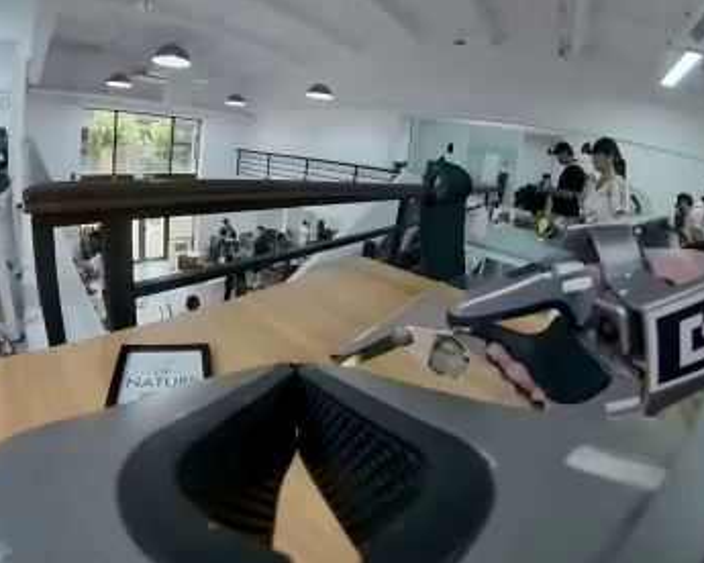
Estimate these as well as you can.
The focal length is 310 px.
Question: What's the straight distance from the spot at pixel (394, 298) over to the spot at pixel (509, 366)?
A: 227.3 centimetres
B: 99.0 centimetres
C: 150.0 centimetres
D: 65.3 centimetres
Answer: D: 65.3 centimetres

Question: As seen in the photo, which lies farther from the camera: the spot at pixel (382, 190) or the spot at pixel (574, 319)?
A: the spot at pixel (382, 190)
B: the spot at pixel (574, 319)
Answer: A: the spot at pixel (382, 190)

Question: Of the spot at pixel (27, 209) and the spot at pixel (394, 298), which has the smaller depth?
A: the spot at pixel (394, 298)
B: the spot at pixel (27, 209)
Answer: B: the spot at pixel (27, 209)

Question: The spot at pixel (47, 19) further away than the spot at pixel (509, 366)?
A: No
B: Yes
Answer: B: Yes

